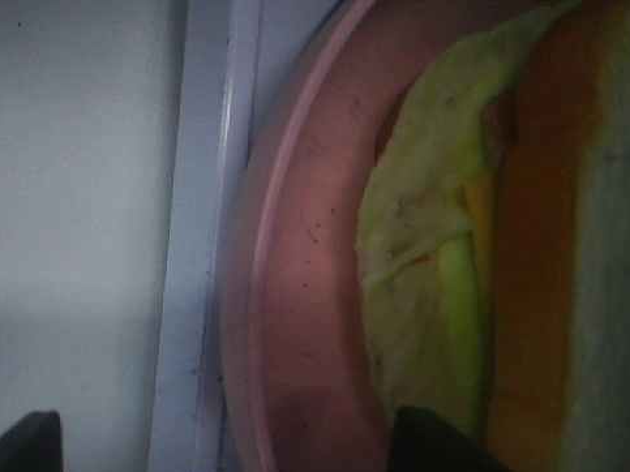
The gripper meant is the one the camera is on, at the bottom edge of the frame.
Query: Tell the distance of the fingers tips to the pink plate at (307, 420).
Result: around 0.066 metres
